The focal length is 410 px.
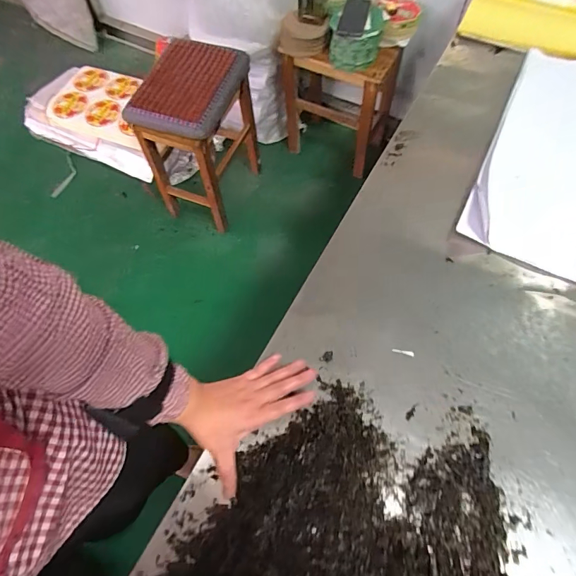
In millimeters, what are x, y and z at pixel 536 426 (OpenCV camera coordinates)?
(330, 184, 542)

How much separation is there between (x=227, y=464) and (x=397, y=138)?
2.118 feet

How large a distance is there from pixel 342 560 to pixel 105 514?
1.551 ft

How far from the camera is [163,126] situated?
1077 mm

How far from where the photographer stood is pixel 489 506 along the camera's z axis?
0.50 meters

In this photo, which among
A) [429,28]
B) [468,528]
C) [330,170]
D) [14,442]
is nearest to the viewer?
[14,442]

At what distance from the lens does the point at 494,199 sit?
691mm

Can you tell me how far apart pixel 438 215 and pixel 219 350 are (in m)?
0.84

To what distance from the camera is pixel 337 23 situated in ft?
4.04

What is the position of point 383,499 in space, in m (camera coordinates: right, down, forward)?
(0.119, 0.263, 0.508)

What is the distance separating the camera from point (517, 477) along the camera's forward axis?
0.52m

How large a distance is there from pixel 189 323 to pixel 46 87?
1158 millimetres

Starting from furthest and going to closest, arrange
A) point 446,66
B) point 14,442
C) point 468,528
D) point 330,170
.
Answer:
point 330,170, point 446,66, point 468,528, point 14,442

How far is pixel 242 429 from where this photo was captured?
1.692 feet

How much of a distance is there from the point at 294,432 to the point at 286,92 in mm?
1262

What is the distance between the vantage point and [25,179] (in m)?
1.66

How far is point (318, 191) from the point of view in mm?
1545

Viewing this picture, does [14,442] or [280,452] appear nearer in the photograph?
[14,442]

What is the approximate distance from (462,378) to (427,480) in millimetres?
149

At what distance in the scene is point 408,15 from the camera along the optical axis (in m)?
1.28

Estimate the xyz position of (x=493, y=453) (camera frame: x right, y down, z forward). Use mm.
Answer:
(267, 214, 529)

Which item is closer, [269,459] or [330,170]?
[269,459]

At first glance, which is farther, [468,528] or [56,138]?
[56,138]
